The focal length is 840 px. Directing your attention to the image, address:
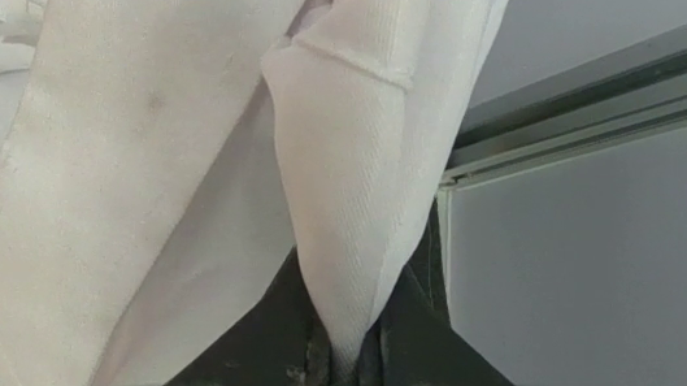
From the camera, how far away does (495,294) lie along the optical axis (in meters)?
0.424

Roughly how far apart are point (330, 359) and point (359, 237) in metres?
0.018

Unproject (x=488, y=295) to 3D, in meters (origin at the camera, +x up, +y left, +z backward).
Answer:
(-0.052, -0.074, -0.428)

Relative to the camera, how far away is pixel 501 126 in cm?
42.3

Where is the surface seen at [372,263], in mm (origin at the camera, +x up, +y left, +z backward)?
(-9, -4, -104)

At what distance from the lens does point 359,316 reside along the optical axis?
0.351 ft

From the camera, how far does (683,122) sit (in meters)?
0.357

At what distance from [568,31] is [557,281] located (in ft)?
0.392

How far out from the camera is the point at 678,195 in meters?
0.354

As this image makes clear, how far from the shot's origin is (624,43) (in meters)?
0.354

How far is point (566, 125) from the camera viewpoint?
15.53 inches

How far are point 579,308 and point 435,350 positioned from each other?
12.18 inches

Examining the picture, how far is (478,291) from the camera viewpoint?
0.433 meters

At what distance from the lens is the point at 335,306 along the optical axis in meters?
0.108

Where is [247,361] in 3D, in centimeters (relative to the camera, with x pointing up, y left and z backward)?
(-1.8, 1.0, -9.1)
